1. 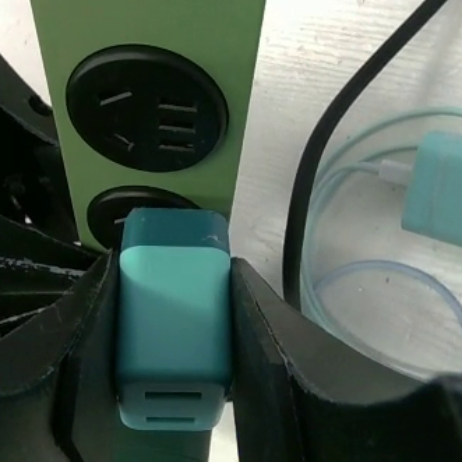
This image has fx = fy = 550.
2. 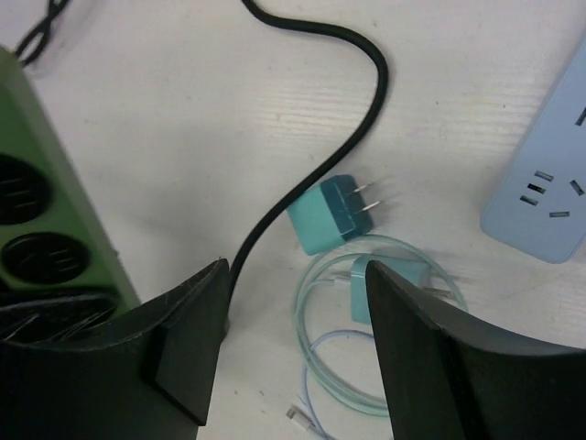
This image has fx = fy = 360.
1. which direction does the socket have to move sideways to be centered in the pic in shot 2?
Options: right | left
left
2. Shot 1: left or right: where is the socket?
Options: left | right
left
